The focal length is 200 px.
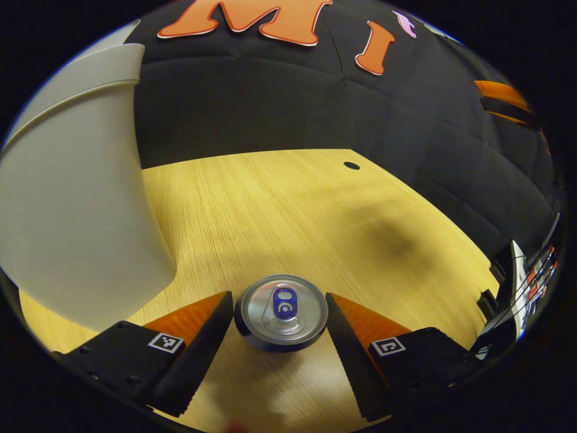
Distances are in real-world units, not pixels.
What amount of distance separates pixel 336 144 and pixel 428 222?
1.493 feet

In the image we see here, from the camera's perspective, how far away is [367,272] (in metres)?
0.279

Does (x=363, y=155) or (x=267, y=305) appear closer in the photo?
(x=267, y=305)

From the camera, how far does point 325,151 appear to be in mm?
658

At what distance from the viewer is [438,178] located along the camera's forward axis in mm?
754

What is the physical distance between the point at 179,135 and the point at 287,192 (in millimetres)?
314

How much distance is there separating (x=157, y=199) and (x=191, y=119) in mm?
226

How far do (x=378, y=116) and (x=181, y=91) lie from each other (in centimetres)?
68.2

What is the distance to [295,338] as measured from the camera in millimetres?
104

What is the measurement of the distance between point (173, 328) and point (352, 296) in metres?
0.237

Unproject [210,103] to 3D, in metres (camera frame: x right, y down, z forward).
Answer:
(-0.173, -0.298, 0.348)

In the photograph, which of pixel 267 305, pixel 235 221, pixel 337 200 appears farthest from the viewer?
pixel 337 200

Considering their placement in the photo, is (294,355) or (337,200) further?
(337,200)

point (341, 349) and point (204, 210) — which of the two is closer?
point (341, 349)

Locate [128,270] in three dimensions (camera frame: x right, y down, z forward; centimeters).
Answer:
(-17.1, 6.5, 14.7)

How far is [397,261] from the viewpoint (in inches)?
12.05

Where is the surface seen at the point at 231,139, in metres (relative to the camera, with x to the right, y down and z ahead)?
(-0.152, -0.240, 0.475)

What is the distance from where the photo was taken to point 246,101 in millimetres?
388

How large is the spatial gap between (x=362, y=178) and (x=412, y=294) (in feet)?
1.309

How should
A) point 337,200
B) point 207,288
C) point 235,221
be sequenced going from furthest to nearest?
point 337,200, point 235,221, point 207,288

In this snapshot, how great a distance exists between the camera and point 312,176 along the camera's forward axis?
495mm

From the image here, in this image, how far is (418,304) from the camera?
23.5cm

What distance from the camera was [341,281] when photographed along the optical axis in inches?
10.34
